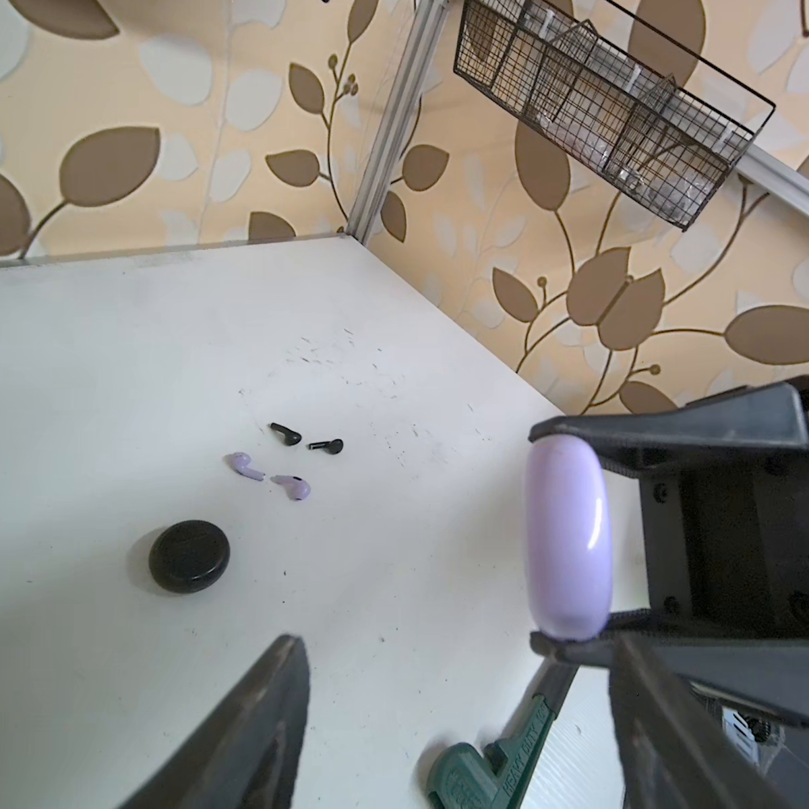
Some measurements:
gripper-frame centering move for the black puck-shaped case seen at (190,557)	7 in left, then 5 in down
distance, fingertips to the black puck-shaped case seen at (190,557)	11 in
